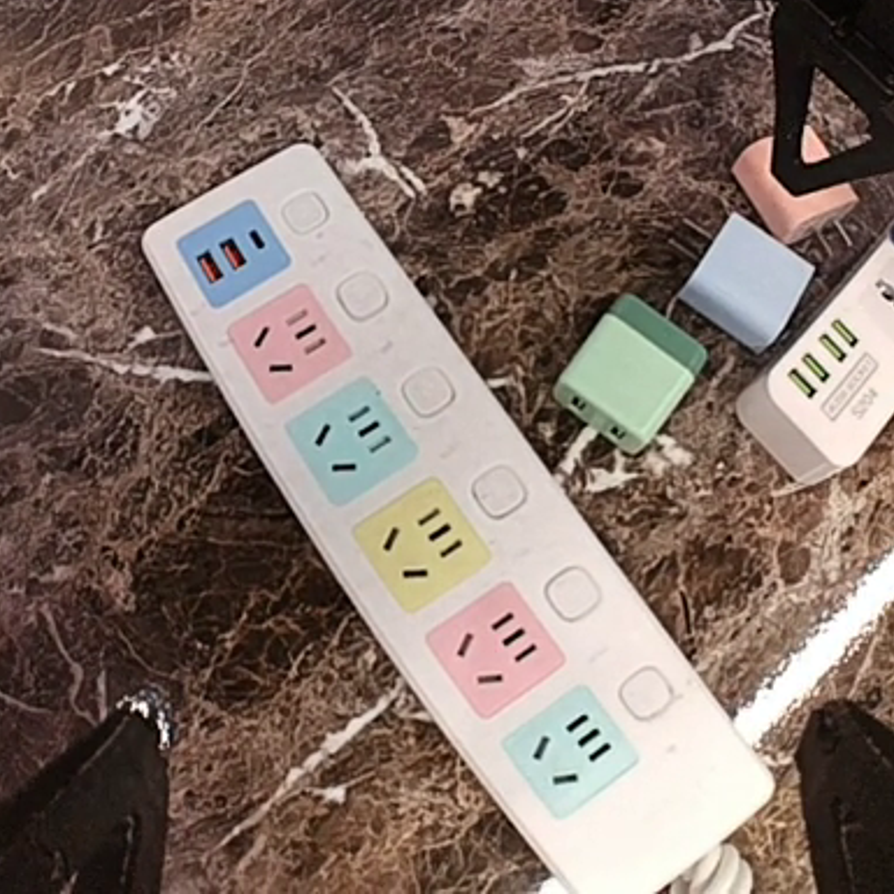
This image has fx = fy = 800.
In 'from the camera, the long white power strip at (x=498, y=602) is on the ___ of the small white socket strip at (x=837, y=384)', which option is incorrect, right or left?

right

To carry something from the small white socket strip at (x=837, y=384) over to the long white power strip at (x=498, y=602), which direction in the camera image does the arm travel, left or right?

left

